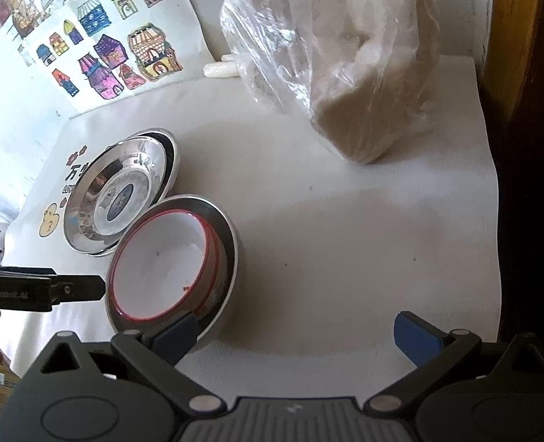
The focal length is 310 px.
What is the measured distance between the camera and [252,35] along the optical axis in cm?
24.0

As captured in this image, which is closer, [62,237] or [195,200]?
[195,200]

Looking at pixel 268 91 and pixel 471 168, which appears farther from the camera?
pixel 268 91

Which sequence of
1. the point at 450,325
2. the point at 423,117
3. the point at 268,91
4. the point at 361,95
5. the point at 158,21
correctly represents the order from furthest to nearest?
the point at 158,21
the point at 268,91
the point at 423,117
the point at 361,95
the point at 450,325

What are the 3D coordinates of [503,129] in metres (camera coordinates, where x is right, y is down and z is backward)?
(0.227, -0.097, -0.231)

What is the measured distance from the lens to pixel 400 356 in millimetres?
179

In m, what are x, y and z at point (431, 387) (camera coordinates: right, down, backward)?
(0.036, 0.038, -0.056)

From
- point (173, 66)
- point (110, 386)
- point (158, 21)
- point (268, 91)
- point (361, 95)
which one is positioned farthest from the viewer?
point (173, 66)

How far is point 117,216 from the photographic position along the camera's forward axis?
1.096ft

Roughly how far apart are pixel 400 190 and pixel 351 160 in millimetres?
50

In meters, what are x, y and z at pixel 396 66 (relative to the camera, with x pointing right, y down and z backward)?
(0.093, -0.121, -0.201)

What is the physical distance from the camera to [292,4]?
202 mm

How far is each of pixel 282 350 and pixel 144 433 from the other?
0.179 metres

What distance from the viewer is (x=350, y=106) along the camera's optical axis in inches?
8.56

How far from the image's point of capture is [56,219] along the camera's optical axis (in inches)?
16.15

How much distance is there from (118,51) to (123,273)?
404 mm

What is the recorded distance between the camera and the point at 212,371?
0.713 ft

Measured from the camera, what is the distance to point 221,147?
0.339m

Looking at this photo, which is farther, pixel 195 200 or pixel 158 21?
pixel 158 21

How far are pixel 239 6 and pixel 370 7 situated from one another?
116 mm

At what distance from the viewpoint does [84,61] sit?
0.434m

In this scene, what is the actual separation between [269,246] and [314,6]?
0.668 feet

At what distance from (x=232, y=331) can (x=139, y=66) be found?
0.453m
